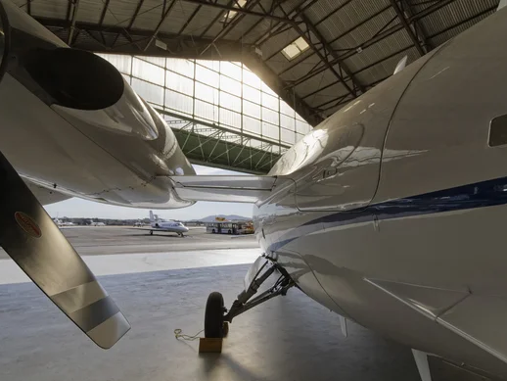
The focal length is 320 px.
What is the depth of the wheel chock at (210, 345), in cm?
400.8
